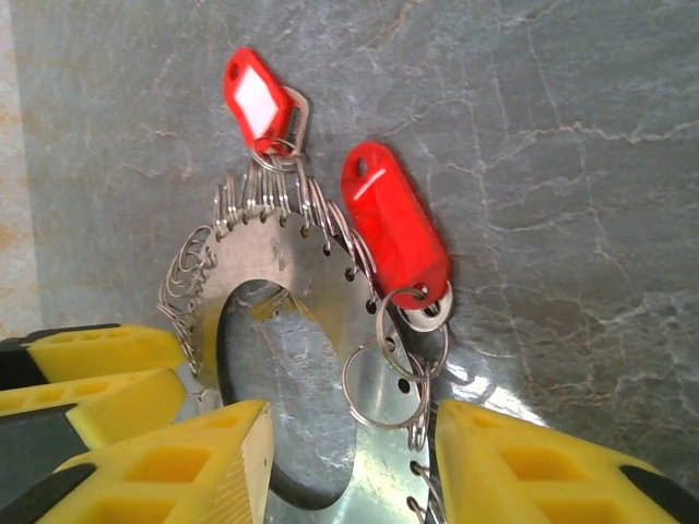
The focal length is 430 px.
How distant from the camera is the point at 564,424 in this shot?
9.2 cm

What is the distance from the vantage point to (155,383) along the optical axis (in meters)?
0.157

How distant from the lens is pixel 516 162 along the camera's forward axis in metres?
0.093

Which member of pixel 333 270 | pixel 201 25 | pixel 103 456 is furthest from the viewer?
pixel 201 25

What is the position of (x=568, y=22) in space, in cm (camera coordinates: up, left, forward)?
(4.6, -4.2, 8.2)

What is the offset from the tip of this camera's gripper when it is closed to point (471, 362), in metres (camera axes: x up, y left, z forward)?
(0.009, -0.029, 0.013)

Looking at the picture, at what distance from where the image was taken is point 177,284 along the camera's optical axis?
21.7cm

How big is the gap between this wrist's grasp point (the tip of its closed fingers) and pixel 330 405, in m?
0.057

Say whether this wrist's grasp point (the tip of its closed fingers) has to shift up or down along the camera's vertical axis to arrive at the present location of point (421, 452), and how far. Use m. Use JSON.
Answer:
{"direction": "down", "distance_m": 0.018}

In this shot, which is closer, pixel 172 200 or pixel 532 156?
pixel 532 156

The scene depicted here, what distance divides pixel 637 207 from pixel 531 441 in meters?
0.047

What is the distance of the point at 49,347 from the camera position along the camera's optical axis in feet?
0.611

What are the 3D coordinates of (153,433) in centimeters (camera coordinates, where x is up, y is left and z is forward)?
(-3.1, 3.5, 7.4)

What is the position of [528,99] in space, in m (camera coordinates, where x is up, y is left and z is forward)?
(0.033, -0.037, 0.090)

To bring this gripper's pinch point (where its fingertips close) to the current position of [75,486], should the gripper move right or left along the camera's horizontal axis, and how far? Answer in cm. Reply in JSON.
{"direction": "left", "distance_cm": 3.9}

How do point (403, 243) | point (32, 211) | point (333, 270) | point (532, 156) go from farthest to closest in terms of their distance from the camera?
point (32, 211) > point (333, 270) > point (403, 243) > point (532, 156)

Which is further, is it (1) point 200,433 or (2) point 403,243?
(2) point 403,243

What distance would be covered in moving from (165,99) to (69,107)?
17.9cm

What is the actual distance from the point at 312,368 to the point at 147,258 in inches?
5.90

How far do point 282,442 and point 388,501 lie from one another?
6.0cm

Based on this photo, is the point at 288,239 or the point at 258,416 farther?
the point at 288,239

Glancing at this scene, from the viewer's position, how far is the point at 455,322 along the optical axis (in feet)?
0.356

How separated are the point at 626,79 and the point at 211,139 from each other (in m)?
0.154

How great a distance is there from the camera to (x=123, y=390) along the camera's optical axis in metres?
0.145

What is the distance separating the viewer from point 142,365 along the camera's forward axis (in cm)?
20.1

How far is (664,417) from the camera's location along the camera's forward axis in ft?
0.259

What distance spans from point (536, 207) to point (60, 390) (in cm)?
16.1
